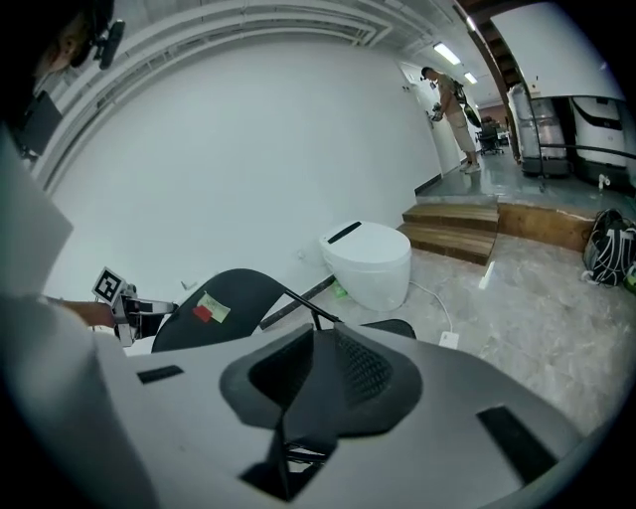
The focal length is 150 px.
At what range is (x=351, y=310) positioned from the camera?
3.623ft

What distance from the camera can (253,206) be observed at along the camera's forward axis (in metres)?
1.083

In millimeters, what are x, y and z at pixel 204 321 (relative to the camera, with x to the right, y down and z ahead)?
(-281, 172, 296)

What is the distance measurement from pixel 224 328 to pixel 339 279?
87.6cm

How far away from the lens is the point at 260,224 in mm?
1132

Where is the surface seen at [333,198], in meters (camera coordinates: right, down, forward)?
(0.132, -0.484, 1.325)

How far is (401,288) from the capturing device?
2.698 feet

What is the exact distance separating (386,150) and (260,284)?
1.866 m

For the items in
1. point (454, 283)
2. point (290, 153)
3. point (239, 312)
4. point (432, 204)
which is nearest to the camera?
point (239, 312)

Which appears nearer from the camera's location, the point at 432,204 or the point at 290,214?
the point at 290,214

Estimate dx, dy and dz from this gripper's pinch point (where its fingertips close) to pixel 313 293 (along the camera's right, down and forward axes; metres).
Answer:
(-0.046, 0.362, 1.323)

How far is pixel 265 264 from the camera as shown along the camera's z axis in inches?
47.69

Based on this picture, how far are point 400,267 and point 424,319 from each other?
0.393 metres

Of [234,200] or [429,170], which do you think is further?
[429,170]

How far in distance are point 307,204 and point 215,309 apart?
42.68 inches

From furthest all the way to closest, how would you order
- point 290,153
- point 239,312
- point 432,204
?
point 432,204
point 290,153
point 239,312

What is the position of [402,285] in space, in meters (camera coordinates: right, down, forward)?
(0.496, 0.204, 0.810)

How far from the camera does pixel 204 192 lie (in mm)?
916

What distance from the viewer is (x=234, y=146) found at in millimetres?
923

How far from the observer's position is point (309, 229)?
129.8cm

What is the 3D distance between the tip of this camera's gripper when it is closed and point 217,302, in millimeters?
362

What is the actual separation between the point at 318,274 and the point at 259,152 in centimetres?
117.5

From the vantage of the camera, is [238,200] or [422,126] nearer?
[238,200]

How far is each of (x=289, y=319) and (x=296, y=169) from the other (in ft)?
4.335

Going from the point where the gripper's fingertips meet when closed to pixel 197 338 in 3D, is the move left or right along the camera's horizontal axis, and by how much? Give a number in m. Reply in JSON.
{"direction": "left", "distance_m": 0.279}

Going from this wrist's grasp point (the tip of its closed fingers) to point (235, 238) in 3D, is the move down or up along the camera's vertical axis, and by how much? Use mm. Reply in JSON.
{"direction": "up", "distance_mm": 155}

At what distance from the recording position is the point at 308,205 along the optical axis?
4.109 feet
